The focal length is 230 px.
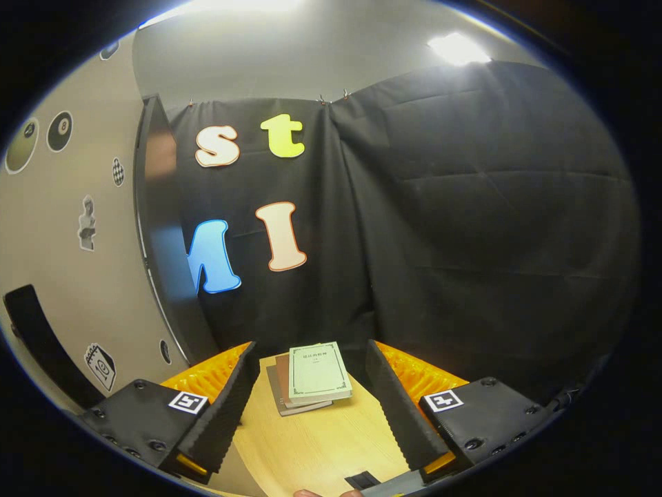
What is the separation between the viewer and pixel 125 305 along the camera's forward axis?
0.581ft

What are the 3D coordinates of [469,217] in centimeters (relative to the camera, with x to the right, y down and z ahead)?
(47.8, -12.0, 64.0)

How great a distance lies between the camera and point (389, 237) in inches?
34.87

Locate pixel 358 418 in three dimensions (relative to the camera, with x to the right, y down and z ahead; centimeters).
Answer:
(9.9, 56.5, 46.1)

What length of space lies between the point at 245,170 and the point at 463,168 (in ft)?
2.753

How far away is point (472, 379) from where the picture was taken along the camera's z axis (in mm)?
643

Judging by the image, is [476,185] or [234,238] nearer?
[476,185]

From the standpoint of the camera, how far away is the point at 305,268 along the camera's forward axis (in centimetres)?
94.3

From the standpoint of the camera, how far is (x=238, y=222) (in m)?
0.801

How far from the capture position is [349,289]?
967mm

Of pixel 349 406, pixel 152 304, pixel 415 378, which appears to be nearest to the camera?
pixel 415 378

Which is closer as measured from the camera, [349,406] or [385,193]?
[349,406]

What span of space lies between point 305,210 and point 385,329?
703 mm

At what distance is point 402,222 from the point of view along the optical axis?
850 millimetres

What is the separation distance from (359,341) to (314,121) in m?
1.297

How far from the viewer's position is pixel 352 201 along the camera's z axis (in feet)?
3.080

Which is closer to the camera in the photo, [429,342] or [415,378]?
[415,378]

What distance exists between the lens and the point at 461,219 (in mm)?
664

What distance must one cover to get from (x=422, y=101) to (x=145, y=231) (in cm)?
101.4

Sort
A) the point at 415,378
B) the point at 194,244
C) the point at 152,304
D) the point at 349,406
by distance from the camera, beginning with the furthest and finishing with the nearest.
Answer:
the point at 194,244 → the point at 349,406 → the point at 152,304 → the point at 415,378

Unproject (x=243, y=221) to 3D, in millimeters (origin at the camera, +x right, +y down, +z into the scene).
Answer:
(-343, -121, 809)

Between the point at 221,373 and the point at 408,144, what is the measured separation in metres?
0.928

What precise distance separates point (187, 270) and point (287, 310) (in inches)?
19.75
